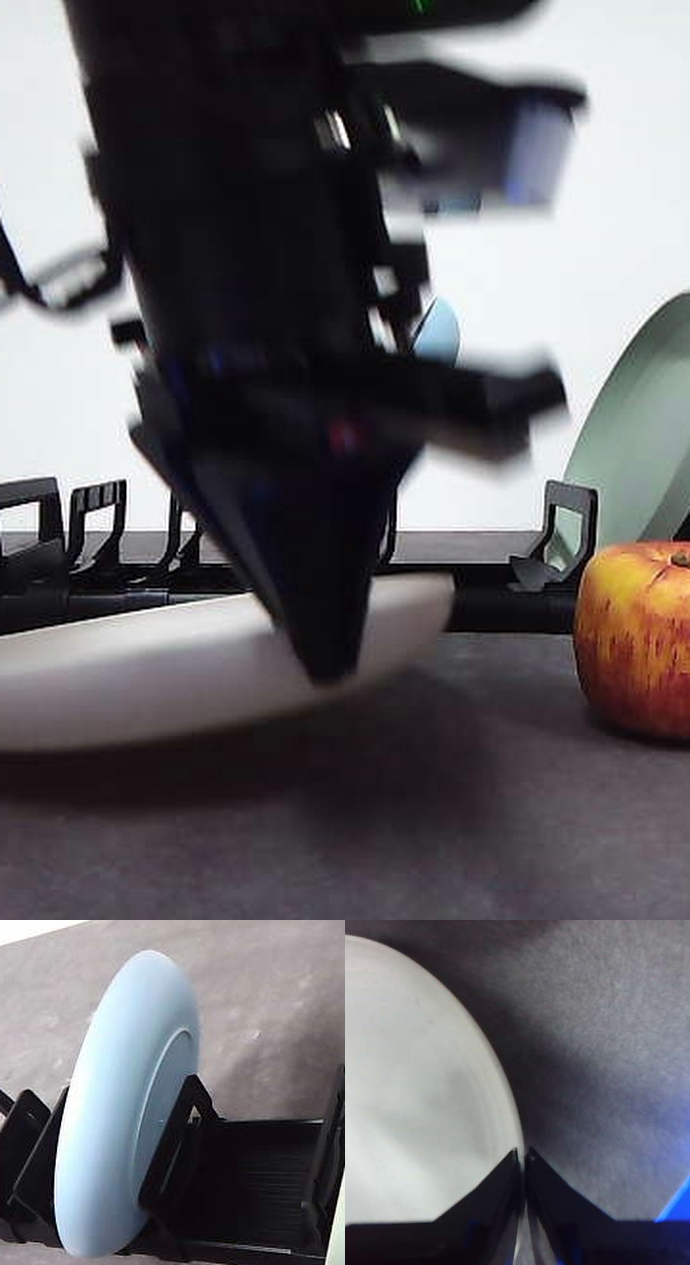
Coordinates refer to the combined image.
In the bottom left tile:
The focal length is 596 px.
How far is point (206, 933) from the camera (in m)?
0.668
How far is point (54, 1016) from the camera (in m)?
0.730
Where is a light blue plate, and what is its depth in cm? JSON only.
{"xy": [129, 1105], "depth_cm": 31.2}
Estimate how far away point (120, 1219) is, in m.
0.363
